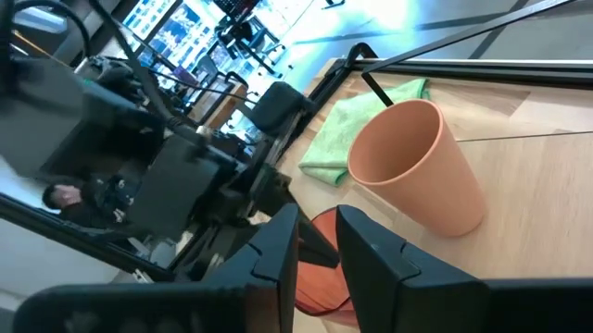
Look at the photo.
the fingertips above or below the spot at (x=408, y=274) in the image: above
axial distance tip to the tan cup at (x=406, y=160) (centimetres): 18
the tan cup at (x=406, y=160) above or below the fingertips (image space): above
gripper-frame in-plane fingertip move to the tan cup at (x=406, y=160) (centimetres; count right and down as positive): +10, +4
